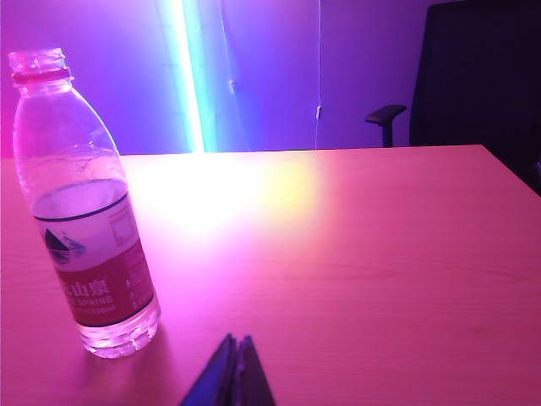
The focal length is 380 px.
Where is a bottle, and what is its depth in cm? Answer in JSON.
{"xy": [70, 172], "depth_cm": 24.5}
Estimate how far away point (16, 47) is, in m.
1.81
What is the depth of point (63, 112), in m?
0.24
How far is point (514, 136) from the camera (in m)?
1.38
